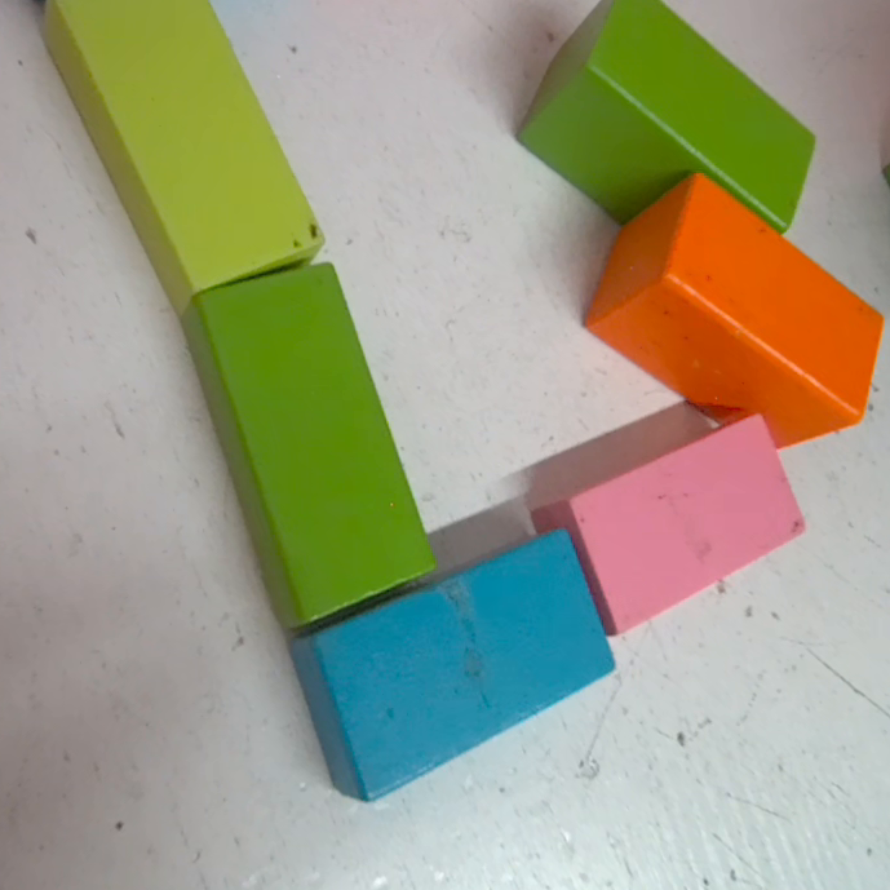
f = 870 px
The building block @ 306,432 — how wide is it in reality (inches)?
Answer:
1.2 in
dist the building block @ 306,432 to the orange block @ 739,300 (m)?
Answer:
0.100 m
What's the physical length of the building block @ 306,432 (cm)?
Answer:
6.0 cm
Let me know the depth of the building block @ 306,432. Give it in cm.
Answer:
16.1 cm
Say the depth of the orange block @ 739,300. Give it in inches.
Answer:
7.4 in
